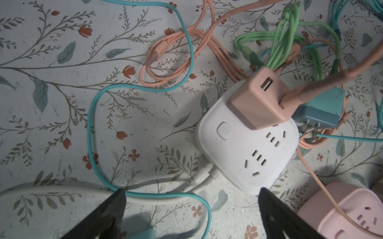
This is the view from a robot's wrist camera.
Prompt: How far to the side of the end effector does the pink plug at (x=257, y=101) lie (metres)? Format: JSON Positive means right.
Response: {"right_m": 0.052}

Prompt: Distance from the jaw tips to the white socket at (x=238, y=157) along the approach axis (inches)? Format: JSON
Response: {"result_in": 1.8}

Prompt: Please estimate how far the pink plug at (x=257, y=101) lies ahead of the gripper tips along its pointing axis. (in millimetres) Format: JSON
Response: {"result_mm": 36}

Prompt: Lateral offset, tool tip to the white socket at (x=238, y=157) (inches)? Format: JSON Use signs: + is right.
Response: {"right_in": 1.9}

